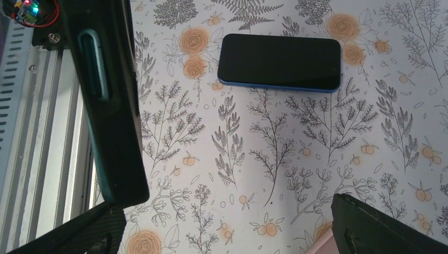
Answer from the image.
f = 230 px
If the gripper visits the phone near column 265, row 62 and then comes home, is the homeward part of the trip rightward as seen from the wrist camera? no
If I nudge the phone horizontally to increase its separation from the gripper, does it move right or left? right
